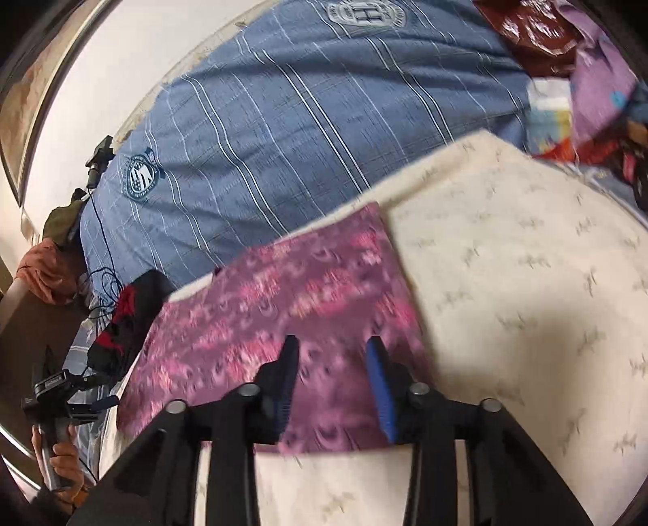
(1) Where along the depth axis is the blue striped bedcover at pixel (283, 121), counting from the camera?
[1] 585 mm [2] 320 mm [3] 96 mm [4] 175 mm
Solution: [2] 320 mm
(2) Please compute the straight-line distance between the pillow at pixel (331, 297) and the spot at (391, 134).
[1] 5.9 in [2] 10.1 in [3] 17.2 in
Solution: [2] 10.1 in
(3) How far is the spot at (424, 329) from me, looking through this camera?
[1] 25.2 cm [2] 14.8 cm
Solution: [2] 14.8 cm
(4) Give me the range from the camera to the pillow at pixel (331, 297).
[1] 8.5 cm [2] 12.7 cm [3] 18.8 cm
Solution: [3] 18.8 cm
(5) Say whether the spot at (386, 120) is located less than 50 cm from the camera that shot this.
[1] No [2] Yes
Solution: [2] Yes
